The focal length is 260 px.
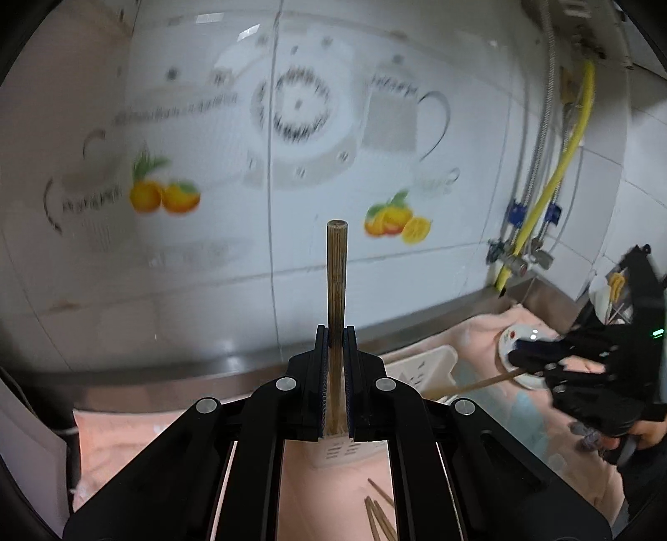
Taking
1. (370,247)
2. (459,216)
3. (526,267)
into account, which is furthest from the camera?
(526,267)

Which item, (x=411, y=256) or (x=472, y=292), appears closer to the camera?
(x=411, y=256)

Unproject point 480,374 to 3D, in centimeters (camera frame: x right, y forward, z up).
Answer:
(28.1, 40.7, -20.1)

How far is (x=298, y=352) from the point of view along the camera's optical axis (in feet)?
1.020

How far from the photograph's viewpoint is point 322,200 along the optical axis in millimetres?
234

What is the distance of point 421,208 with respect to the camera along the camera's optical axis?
286 mm

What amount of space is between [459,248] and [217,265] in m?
0.328

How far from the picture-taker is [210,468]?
0.150 feet

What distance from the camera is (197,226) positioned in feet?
0.652

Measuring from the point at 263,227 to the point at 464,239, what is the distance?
291 mm

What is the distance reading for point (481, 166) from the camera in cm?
28.8

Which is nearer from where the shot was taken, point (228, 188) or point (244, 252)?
point (228, 188)

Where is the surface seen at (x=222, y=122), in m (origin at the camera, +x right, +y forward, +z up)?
(-0.086, 0.163, 0.114)

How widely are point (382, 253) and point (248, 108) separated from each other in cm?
21.1

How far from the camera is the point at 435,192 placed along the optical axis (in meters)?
0.281

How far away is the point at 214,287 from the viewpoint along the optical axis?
236 millimetres

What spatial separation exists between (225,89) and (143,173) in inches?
3.66

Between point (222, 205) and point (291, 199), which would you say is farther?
point (291, 199)

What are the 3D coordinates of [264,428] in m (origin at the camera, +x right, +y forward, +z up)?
(-0.018, 0.058, -0.042)

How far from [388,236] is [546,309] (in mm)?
552

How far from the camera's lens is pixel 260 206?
0.213 m

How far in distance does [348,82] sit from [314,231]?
145 mm

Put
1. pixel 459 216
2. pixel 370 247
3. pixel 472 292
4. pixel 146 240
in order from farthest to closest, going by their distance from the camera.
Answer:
pixel 472 292
pixel 459 216
pixel 370 247
pixel 146 240
